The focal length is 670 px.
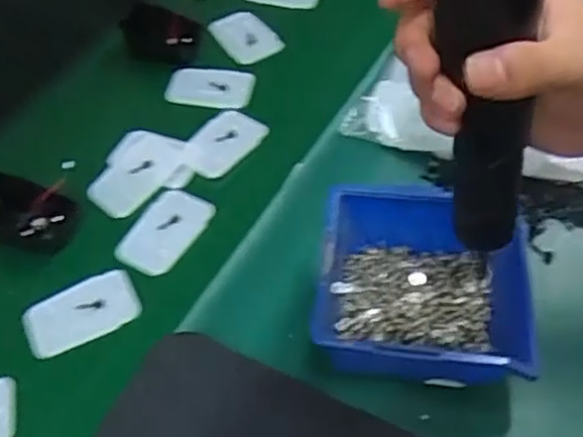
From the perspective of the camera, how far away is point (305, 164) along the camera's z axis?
506 mm

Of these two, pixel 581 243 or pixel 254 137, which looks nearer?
pixel 581 243

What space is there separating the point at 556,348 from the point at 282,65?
38.9 cm

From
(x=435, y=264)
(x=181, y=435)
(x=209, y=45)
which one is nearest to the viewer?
(x=181, y=435)

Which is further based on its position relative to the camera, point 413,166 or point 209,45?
point 209,45

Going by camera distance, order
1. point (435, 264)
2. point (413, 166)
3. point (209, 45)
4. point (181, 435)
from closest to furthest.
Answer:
1. point (181, 435)
2. point (435, 264)
3. point (413, 166)
4. point (209, 45)

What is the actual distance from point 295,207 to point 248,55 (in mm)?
193

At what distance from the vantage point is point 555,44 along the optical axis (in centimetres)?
28.0

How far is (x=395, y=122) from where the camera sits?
515 mm

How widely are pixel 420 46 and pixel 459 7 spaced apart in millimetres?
24

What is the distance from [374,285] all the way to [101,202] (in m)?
0.217

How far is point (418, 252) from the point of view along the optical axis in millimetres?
446

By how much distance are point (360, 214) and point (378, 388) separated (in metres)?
0.108

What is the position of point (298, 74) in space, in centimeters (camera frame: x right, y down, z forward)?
(0.8, -15.2, 70.6)

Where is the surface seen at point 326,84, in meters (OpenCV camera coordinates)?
(0.038, -0.145, 0.725)

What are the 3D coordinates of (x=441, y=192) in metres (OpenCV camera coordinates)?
(0.093, -0.016, 0.418)

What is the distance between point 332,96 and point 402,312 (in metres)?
0.369

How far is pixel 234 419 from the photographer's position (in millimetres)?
394

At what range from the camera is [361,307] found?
42.3 centimetres

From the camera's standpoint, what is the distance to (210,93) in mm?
565

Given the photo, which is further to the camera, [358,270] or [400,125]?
[400,125]

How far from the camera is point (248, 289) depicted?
44.8 cm

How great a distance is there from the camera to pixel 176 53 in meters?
0.588
